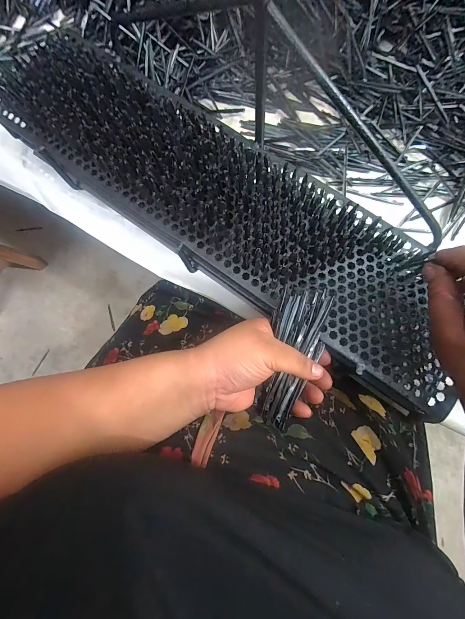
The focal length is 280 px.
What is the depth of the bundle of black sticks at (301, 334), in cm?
27.8
